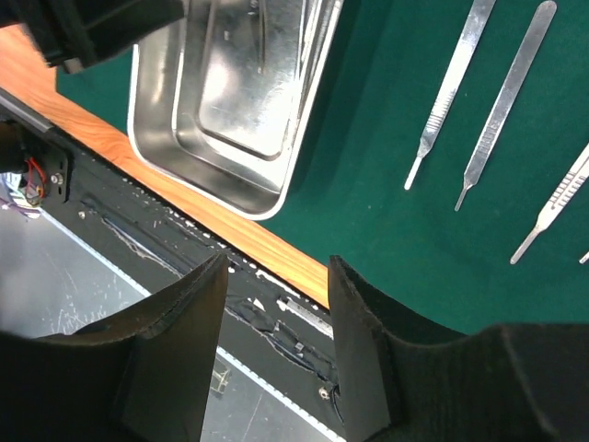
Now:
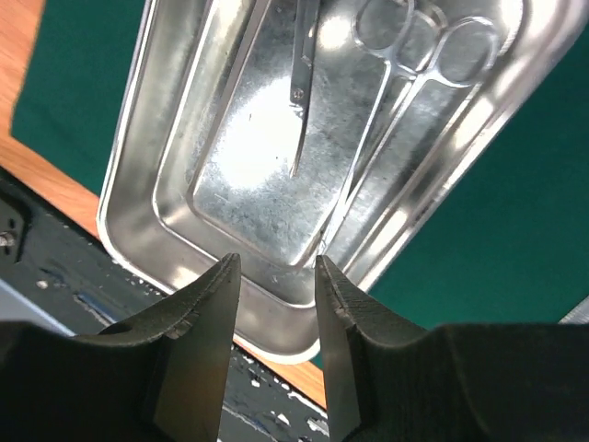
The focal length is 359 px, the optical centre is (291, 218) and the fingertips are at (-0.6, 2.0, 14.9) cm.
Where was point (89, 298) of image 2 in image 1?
[111, 219]
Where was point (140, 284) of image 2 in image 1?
[145, 199]
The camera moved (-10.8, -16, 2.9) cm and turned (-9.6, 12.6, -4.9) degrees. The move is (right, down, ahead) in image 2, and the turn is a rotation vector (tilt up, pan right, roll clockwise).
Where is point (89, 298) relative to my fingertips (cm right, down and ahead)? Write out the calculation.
Match in image 1: (111, 219)
Lens distortion: small
Without the rotation = (111, 219) rotated by (9.6, -12.6, 4.9) degrees = (-4, 131)
Disparity in y = 131 − 298 = -167 px
Pixels from centre = 131 − 218 = -87 px
Depth = (focal length × move down − pixels from centre × move ahead) ÷ disparity = (359 × (-16) − (-87) × 2.9) ÷ (-167) = (-5744 − (-252.3)) ÷ (-167) = -5491.7 ÷ (-167) = 32.9 cm
Right of the camera ≈ -18.7 cm
Down from the camera ≈ 7.4 cm
Offset = (right, down, depth) − fingertips = (-18.7, 7.4, 32.9) − (-0.6, 2.0, 14.9) = (-18.1, 5.4, 18.0) cm
Between the fingers? no
